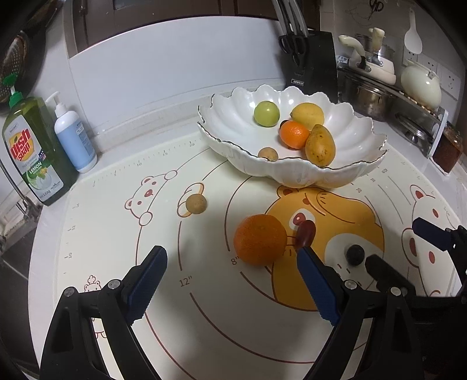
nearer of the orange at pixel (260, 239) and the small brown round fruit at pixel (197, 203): the orange
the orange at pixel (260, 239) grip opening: 45 mm
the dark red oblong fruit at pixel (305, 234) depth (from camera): 156 mm
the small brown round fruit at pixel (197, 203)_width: 23 mm
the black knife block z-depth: 336 mm
